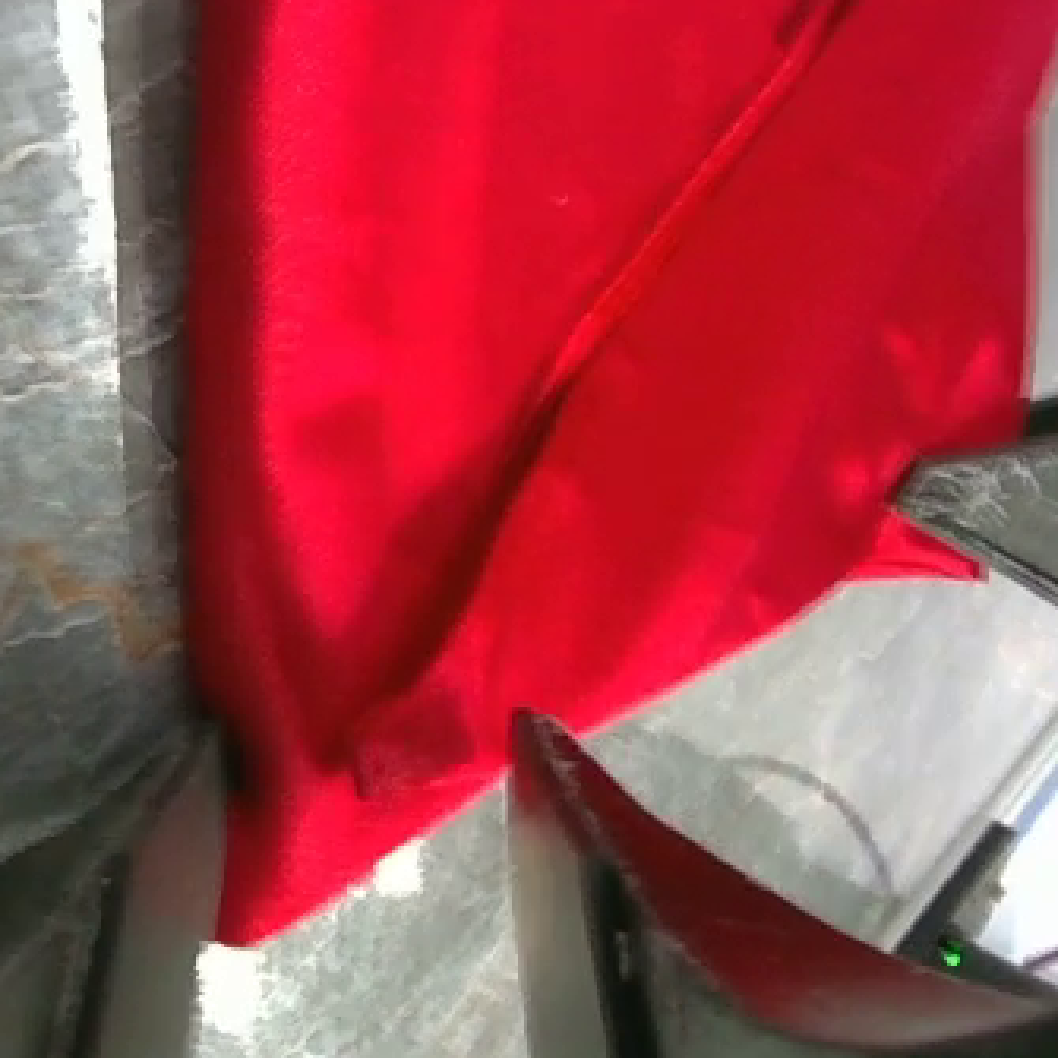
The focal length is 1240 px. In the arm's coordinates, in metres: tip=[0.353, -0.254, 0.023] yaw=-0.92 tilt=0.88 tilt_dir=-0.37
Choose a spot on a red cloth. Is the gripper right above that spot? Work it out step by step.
Red cloth: at (611, 178)
Spot straight below the gripper: (333, 733)
Error right in the picture ≈ 0.061 m
Error up in the picture ≈ 0.058 m
Picture right, in the arm's axes = (cos(yaw), sin(yaw)) = (cos(-0.92), sin(-0.92)) = (0.606, -0.796)
Picture up, in the arm's axes = (-sin(yaw), cos(yaw)) = (0.796, 0.606)
Move = error right × picture right + error up × picture up = 0.061 × (0.606, -0.796) + 0.058 × (0.796, 0.606) = (0.083, -0.013) m
New position = tip + move = (0.353, -0.254) + (0.083, -0.013) = (0.436, -0.267) m
Distance to move = √(0.083² + (-0.013)²) = 0.084 m
Lined up (within 0.02 m)? 0.084 ≥ 0.02, so no
